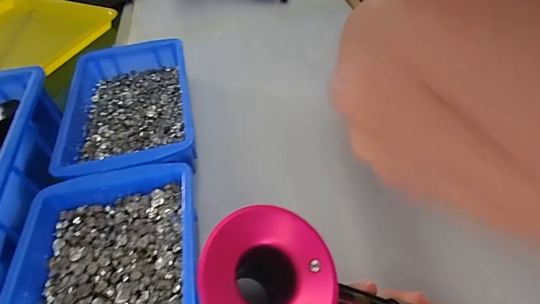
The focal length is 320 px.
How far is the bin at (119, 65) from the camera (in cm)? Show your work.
Endpoints: (54, 148), (195, 147)
True size ≈ 16.8 cm
Size in pixels = √((195 − 54)² + (148 − 147)²) = 141 px
Distance = focal length × true size / size in pixels = 320 × 16.8 / 141 = 38.1 cm
